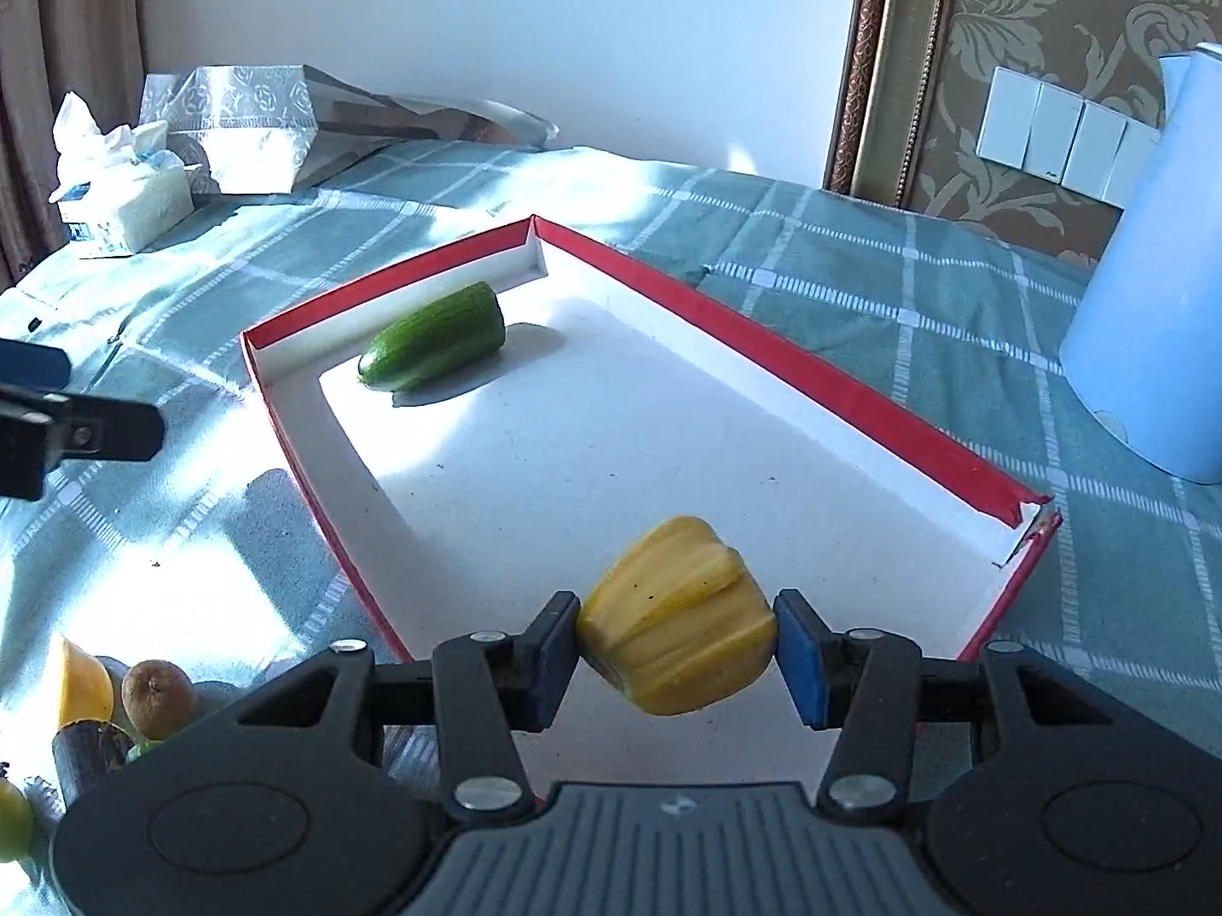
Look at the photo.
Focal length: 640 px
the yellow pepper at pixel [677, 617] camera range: 4.9 inches
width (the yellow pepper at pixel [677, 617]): 1.5 inches
